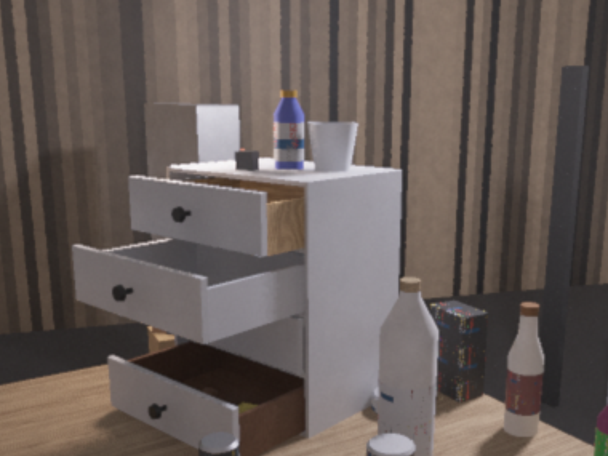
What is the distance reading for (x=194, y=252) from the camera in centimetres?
141.3

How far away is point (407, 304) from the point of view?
1.027 metres

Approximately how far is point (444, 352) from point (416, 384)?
1.180ft

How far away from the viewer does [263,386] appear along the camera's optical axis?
140.0 centimetres

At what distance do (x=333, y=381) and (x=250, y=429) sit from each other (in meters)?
0.191

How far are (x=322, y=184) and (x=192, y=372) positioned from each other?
0.537m

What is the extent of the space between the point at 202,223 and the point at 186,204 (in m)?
0.048

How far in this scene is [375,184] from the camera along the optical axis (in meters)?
1.253

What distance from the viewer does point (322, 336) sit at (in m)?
1.196

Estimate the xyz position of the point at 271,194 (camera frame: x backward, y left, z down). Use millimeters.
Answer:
(-1422, 65, -67)

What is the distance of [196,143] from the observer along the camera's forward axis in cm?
273.4

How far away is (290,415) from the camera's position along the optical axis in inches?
46.46

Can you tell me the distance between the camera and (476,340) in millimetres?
1332

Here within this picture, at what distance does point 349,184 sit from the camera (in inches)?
47.24

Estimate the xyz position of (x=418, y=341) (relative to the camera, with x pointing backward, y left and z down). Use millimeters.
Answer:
(-1012, -166, 165)

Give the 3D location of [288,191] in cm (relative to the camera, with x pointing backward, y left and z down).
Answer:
(-138.8, 3.0, -7.1)
